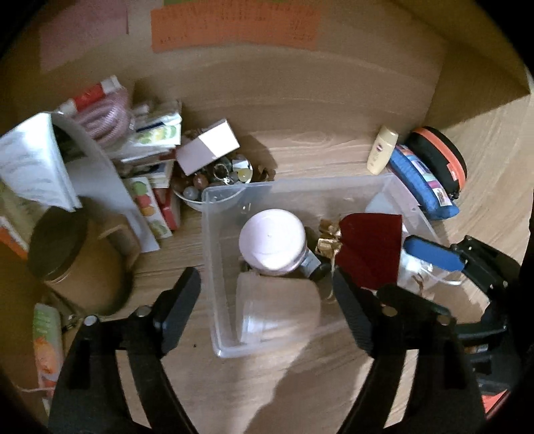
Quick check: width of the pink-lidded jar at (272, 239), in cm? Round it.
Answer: The pink-lidded jar at (272, 239): about 6 centimetres.
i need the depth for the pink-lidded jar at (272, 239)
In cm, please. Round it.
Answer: It's about 18 centimetres away.
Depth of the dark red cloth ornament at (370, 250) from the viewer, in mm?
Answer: About 173 millimetres.
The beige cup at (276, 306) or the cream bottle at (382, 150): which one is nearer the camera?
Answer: The beige cup is nearer.
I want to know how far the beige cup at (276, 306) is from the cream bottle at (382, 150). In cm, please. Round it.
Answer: Around 33 centimetres.
